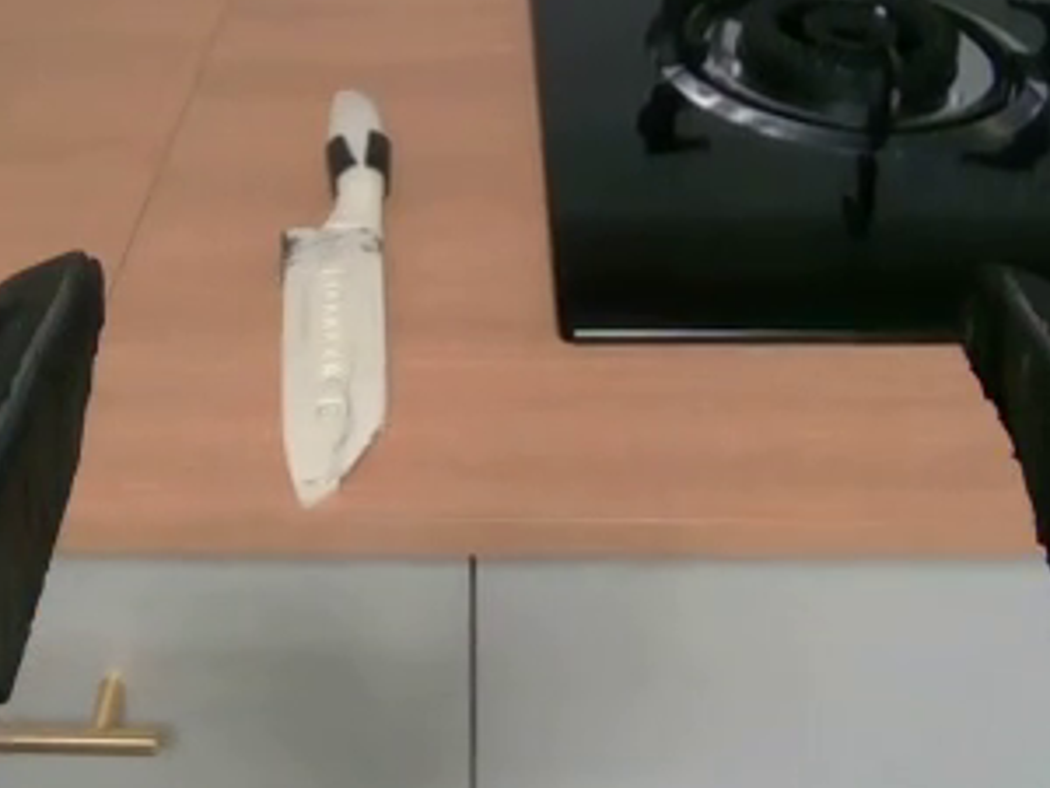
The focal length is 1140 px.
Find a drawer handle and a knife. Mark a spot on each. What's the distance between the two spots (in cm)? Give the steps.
Drawer handle: pixel (106, 737), depth ≈ 48.8 cm
Knife: pixel (334, 257), depth ≈ 46.4 cm
Offset in the image plane ≈ 22.9 cm
Depth offset = 48.8 − 46.4 = 2.4 cm
Total distance = √(offset in the image plane² + depth offset²) = √(22.9² + 2.4²) = 23.0 cm
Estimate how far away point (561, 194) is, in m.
0.505
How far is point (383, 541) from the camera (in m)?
0.395
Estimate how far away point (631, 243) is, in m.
0.481
